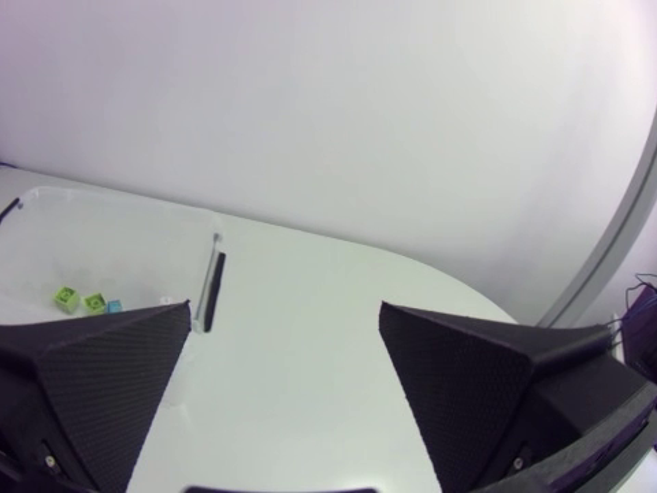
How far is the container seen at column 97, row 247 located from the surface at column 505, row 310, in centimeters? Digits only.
106.5
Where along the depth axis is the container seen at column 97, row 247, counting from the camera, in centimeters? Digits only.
41.2
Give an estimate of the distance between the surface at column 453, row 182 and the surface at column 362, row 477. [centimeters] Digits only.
55.7
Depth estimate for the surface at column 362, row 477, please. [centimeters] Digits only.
29.9
